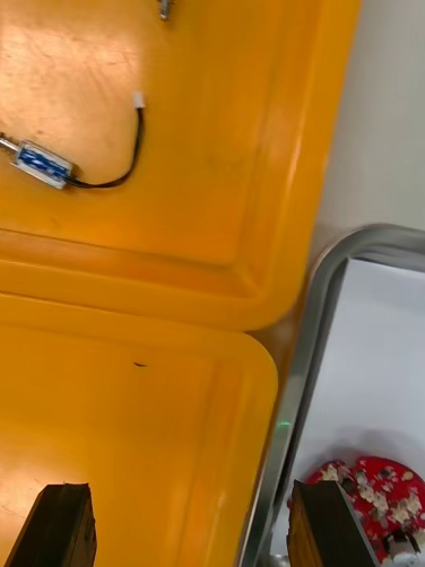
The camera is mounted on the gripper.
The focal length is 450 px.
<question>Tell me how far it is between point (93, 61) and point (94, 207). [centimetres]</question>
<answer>~7.8 centimetres</answer>
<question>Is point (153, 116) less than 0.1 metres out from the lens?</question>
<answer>No</answer>
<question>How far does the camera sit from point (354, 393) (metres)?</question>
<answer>~0.287 metres</answer>
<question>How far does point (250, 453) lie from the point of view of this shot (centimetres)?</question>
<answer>~21.7 centimetres</answer>
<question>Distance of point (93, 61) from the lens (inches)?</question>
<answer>~9.4 inches</answer>
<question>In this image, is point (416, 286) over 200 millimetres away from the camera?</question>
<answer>Yes</answer>
